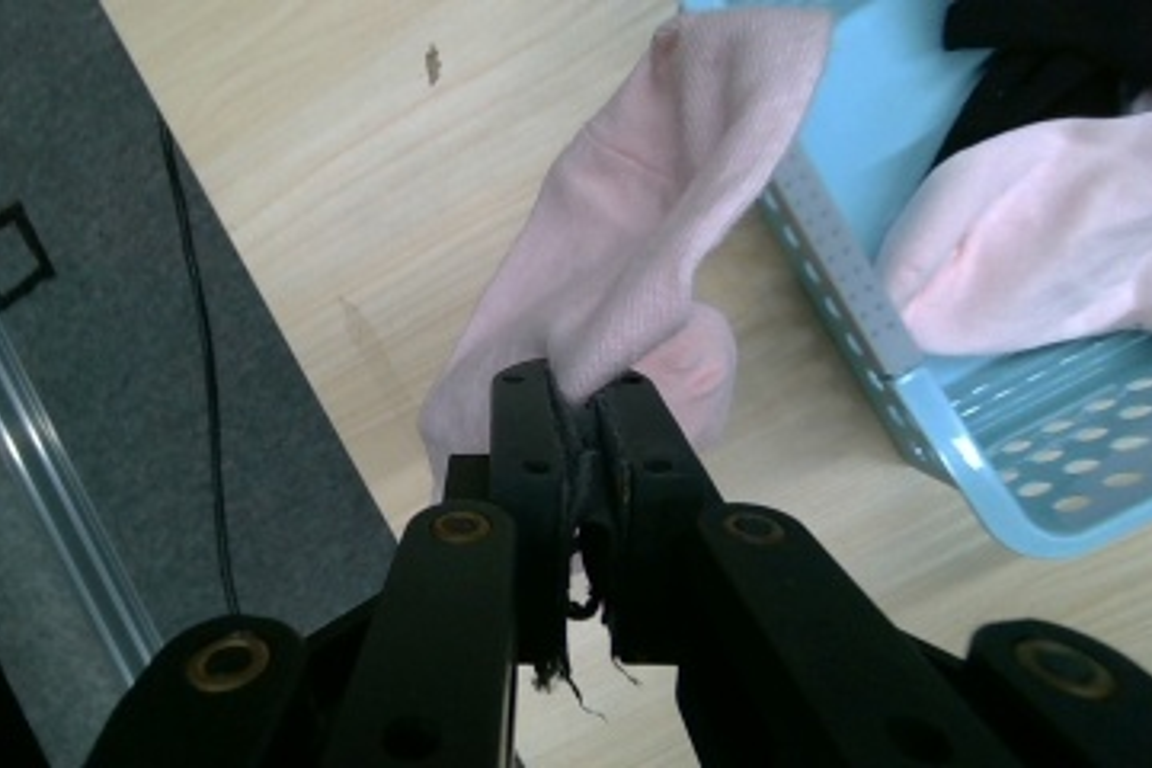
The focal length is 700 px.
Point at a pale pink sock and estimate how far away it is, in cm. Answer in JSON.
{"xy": [1032, 264], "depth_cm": 23.7}
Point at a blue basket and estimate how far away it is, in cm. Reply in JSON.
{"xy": [1044, 427], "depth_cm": 24.3}
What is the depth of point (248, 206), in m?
0.29
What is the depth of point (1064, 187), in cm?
23.1
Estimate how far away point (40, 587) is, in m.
1.00
